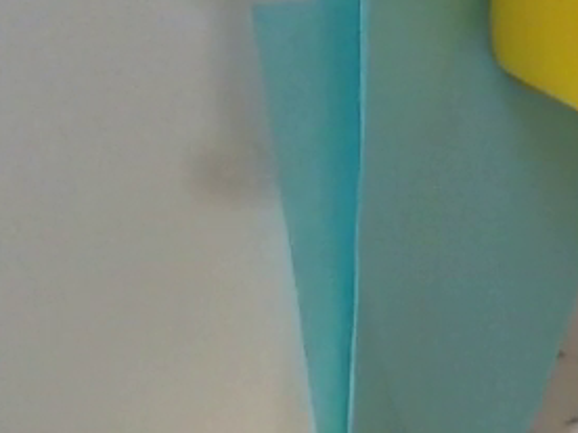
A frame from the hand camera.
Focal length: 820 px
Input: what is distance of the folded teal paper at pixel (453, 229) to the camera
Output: 3.5 inches
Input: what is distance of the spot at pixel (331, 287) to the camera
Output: 3.3 inches
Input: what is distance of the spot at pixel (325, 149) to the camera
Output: 3.3 inches
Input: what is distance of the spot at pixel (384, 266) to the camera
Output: 3.4 inches
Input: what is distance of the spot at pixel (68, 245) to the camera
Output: 3.1 inches
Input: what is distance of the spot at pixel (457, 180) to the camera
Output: 3.5 inches
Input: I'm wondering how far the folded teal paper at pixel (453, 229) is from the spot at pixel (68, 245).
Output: 1.5 inches
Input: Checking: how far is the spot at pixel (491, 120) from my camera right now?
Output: 3.5 inches
